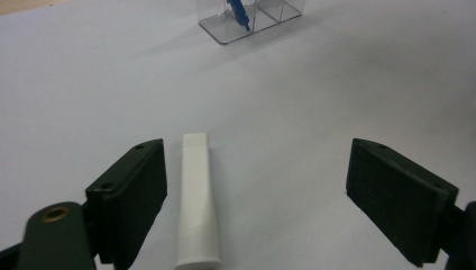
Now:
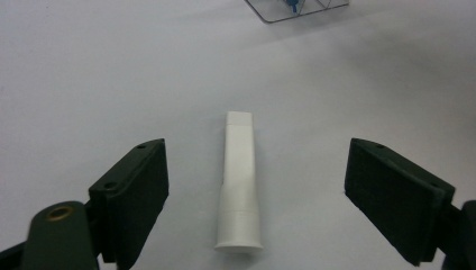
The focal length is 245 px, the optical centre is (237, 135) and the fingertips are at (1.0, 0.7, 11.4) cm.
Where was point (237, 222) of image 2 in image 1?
[193, 240]
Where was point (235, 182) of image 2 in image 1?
[190, 202]
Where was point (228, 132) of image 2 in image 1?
[183, 154]
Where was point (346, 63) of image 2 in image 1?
[303, 72]
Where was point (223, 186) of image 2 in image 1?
[181, 206]
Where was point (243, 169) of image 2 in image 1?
[197, 188]
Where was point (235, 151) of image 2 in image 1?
[189, 172]
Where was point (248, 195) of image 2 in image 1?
[203, 212]
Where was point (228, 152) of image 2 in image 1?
[183, 173]
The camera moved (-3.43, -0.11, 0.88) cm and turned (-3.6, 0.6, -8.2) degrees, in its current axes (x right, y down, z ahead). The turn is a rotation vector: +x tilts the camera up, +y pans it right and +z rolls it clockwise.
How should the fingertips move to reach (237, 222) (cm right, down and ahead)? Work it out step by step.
Match in image 1: (193, 240)
Lens distortion: small
With the camera's turn undone = (193, 240) rotated by (3.6, -0.6, 8.2) degrees = (178, 215)
Disparity in x = 178 - 237 = -59 px
Pixels from centre = 178 - 237 = -59 px
Depth = (focal length * move right - pixels from centre * move ahead) / disparity = (245 * (-3.43) - (-59) * 0.88) / (-59) = (-840.35 - (-51.92)) / (-59) = -788.43 / (-59) = 13.4 cm
Right of the camera = (x - centre x) * depth / focal length = (237 - 237) * 13.4 / 245 = 0.0 cm
Down from the camera = (y - centre y) * depth / focal length = (222 - 135) * 13.4 / 245 = 4.8 cm
From the fingertips = (right, down, depth) - fingertips = (0.0, 4.8, 13.4) - (1.0, 0.7, 11.4) = (-1.0, 4.1, 2.0) cm
Is that point where the fingertips would close? no
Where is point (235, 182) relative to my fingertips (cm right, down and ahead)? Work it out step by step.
Match in image 1: (190, 202)
Lens distortion: small
With the camera's turn undone = (190, 202) rotated by (3.6, -0.6, 8.2) degrees = (180, 178)
Disparity in x = 180 - 235 = -55 px
Pixels from centre = 180 - 237 = -57 px
Depth = (focal length * move right - pixels from centre * move ahead) / disparity = (245 * (-3.43) - (-57) * 0.88) / (-55) = (-840.35 - (-50.16)) / (-55) = -790.19 / (-55) = 14.4 cm
Right of the camera = (x - centre x) * depth / focal length = (235 - 237) * 14.4 / 245 = -0.1 cm
Down from the camera = (y - centre y) * depth / focal length = (182 - 135) * 14.4 / 245 = 2.8 cm
From the fingertips = (right, down, depth) - fingertips = (-0.1, 2.8, 14.4) - (1.0, 0.7, 11.4) = (-1.1, 2.1, 3.0) cm
Is that point where the fingertips would close? no
